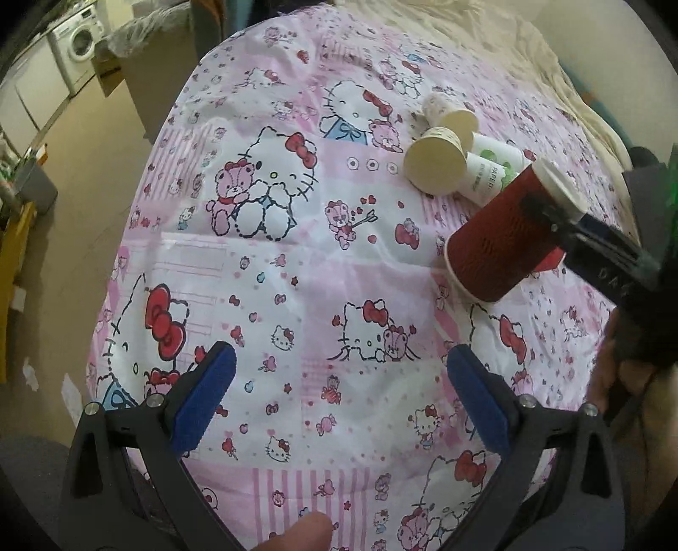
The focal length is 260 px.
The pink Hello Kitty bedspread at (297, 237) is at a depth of 22 cm.
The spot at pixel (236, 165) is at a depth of 23 cm.
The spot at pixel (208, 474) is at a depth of 12 cm.
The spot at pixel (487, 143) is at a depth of 27 cm.
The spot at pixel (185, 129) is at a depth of 24 cm.
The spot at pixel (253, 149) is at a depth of 24 cm.
